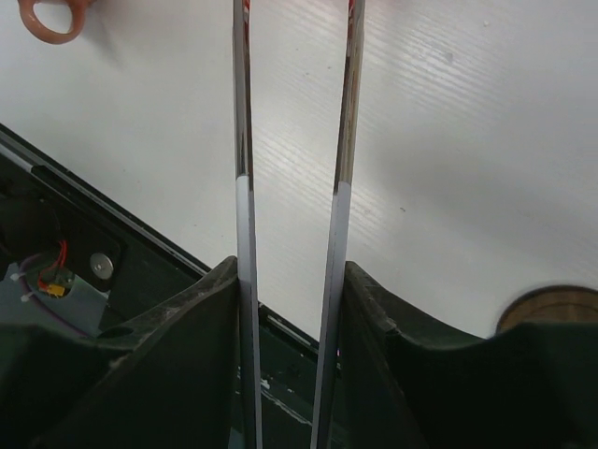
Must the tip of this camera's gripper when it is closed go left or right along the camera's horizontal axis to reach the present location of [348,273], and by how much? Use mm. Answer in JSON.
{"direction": "right", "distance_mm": 20}

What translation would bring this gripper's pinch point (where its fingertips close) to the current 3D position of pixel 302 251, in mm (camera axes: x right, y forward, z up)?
(7, 164, -6)

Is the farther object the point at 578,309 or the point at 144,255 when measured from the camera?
the point at 144,255

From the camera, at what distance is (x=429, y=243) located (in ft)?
0.912

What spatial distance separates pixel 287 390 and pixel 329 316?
0.271 metres

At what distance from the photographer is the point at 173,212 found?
346 millimetres

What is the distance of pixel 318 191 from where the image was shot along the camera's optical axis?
0.295 meters

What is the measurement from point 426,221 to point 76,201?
33.8cm

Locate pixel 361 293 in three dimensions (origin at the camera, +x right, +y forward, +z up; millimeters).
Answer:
(18, 102, -20)

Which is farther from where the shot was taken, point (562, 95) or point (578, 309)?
point (578, 309)

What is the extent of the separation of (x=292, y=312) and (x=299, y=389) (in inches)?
3.20

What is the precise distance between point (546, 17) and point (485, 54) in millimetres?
36

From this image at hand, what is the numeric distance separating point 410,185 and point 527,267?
0.331 feet

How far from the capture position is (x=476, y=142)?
0.820 ft

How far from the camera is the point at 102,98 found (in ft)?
1.107

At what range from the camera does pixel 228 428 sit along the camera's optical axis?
10.9 cm

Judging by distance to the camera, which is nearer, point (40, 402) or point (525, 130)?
point (40, 402)

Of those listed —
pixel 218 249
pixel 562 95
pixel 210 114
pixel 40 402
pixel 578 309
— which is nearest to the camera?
pixel 40 402

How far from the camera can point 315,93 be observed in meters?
0.276

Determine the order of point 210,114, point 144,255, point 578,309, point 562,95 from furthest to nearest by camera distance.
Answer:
1. point 144,255
2. point 210,114
3. point 578,309
4. point 562,95

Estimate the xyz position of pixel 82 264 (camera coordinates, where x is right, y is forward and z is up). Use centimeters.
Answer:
(-22.8, 38.8, -4.5)

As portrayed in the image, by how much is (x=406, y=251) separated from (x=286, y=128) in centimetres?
13.5

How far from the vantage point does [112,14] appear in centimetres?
31.2

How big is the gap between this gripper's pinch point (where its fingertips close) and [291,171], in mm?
160

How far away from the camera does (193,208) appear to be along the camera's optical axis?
1.106 ft

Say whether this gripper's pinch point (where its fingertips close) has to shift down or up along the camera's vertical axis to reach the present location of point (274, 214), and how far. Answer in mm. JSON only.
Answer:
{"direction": "up", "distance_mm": 25}

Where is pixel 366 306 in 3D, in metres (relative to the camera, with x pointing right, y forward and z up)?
(0.018, 0.093, -0.021)
